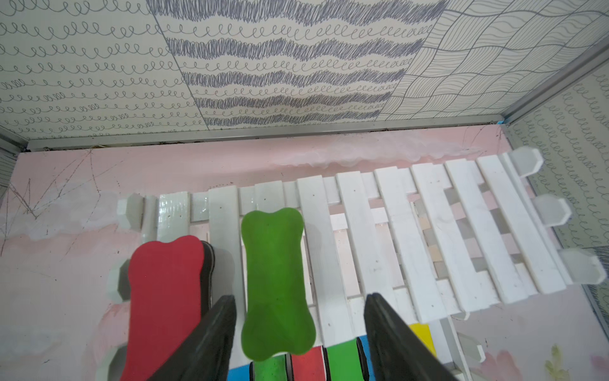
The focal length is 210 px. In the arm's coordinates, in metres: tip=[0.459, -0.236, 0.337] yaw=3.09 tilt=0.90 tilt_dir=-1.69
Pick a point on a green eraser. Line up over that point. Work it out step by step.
Green eraser: pixel (280, 326)
Spot straight below the gripper: (298, 304)
Error right in the picture ≈ -0.009 m
Error up in the picture ≈ -0.008 m
Picture right, in the arm's axes = (cos(yaw), sin(yaw)) = (cos(3.09), sin(3.09)) = (-0.999, 0.052)
Picture up, in the arm's axes = (-sin(yaw), cos(yaw)) = (-0.052, -0.999)
Move = error right × picture right + error up × picture up = -0.009 × (-0.999, 0.052) + (-0.008) × (-0.052, -0.999) = (0.009, 0.008) m
Goal = tip + move = (0.459, -0.236) + (0.009, 0.008) = (0.468, -0.228) m
Length of the move = √(0.009² + 0.008²) = 0.012 m
Already lined up (within 0.02 m)? 0.012 < 0.02, so yes
